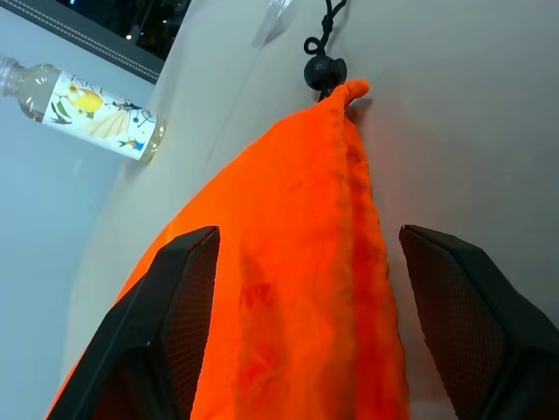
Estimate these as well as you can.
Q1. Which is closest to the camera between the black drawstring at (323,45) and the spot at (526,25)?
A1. the spot at (526,25)

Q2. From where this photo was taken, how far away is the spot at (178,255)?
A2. 77 mm

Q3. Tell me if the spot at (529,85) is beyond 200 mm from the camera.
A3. no

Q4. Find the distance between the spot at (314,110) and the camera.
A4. 136 mm

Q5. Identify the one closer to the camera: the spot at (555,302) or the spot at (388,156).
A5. the spot at (555,302)

